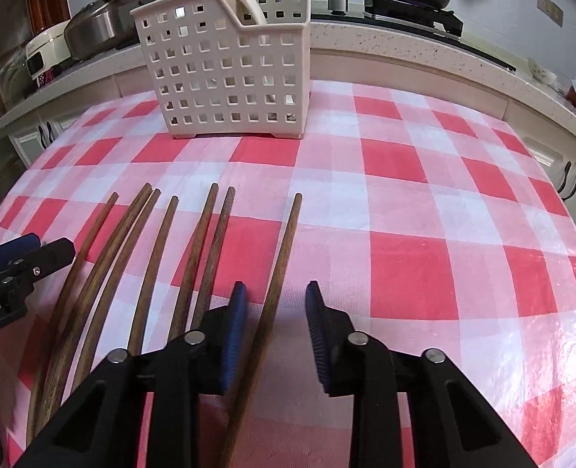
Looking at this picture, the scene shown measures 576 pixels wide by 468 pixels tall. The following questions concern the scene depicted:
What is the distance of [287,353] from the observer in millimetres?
114

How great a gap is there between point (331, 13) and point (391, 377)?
48.6 centimetres

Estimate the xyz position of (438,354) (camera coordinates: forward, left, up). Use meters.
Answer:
(0.067, -0.050, -0.040)

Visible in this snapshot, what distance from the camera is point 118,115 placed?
1.033 ft

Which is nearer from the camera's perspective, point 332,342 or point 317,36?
point 332,342

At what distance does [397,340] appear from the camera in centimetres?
11.5

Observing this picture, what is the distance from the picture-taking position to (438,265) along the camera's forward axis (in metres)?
0.140

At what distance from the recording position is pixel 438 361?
6.4 centimetres

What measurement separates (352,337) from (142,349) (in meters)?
0.108

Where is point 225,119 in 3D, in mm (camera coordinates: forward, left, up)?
(217, 57, 106)

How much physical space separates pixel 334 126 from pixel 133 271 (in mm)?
222

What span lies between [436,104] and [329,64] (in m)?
0.168

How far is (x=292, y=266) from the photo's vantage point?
144mm

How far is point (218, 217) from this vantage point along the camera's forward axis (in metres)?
0.168

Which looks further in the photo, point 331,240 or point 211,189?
point 211,189

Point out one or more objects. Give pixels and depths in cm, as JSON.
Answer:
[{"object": "red-and-white checked tablecloth", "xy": [419, 202], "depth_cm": 17.3}, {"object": "perforated cream utensil basket", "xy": [224, 78], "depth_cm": 18.2}]

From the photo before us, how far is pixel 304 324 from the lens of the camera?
12.3 cm

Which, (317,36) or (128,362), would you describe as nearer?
(128,362)
